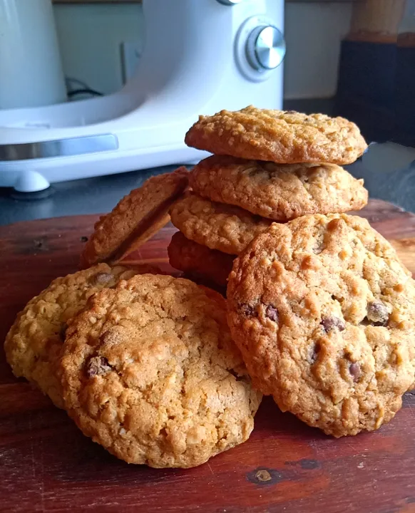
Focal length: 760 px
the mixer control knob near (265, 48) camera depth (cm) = 78
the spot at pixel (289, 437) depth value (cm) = 51
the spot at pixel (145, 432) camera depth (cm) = 48
